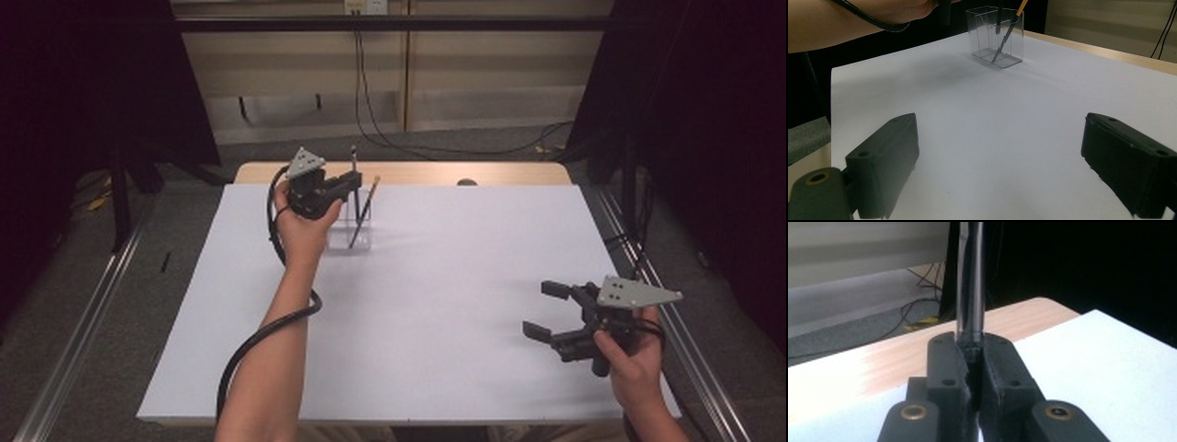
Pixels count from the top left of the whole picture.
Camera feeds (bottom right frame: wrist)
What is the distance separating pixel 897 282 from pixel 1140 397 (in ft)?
6.010

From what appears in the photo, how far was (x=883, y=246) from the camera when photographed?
62.49 inches

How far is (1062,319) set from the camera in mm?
583

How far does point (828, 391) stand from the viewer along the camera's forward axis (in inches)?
12.31

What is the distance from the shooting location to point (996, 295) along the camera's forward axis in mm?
1636

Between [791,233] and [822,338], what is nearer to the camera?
[791,233]

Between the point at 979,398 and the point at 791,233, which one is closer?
the point at 979,398

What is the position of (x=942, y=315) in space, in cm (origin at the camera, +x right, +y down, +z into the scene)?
(-19.2, -7.9, 156.6)

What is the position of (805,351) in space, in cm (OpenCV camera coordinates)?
(-80.7, 8.9, 140.1)

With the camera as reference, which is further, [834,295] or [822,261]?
[834,295]

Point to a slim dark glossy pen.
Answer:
[968, 279]

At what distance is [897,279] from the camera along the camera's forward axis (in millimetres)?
2054

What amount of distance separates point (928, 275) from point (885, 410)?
1.921 metres

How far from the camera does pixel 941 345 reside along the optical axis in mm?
97

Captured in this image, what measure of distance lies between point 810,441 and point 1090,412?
271mm

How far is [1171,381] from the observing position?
443mm

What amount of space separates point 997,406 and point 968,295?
3.3 centimetres

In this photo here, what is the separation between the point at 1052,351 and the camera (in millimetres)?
446
